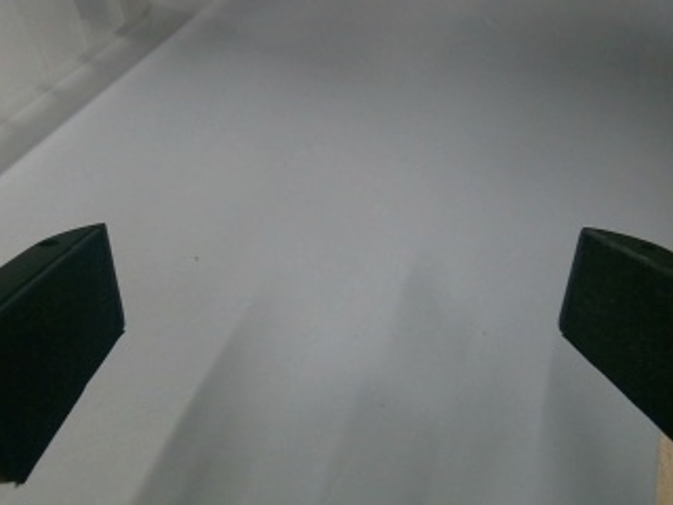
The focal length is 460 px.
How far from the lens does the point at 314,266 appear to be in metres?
0.150

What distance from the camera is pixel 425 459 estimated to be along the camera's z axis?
0.118m

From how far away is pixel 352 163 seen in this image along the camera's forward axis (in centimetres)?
17.8

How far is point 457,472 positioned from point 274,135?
136 millimetres

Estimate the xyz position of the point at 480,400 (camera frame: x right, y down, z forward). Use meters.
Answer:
(0.039, 0.041, 0.127)

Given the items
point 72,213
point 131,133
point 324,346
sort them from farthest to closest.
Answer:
point 131,133
point 72,213
point 324,346

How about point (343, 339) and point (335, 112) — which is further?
point (335, 112)

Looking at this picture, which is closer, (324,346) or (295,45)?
(324,346)

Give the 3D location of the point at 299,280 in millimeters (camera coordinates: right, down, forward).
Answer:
(-12, 9, 147)

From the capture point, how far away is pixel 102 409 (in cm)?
12.0

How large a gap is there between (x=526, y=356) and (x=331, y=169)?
0.094 m

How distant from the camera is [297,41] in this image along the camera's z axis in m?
0.225

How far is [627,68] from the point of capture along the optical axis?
220 millimetres

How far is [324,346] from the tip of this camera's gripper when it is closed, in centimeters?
3.4

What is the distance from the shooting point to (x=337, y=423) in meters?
0.121

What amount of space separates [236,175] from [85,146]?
2.56 inches

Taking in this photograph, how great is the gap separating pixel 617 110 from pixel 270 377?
185 millimetres

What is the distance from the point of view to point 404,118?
7.63 inches

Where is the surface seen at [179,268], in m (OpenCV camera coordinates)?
(-0.052, 0.005, 0.147)

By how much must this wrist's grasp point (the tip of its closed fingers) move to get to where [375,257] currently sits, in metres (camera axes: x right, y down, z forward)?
(0.010, 0.000, 0.041)

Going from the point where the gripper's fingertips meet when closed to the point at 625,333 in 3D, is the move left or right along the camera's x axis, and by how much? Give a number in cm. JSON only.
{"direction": "right", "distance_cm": 4.5}

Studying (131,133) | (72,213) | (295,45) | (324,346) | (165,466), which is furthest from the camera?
(295,45)

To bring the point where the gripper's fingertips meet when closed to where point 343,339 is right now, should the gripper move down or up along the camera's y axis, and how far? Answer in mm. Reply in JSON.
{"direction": "down", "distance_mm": 24}

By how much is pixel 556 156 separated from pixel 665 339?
0.129m

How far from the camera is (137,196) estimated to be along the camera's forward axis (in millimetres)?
164

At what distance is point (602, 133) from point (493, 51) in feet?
0.217

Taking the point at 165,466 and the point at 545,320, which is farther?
the point at 545,320
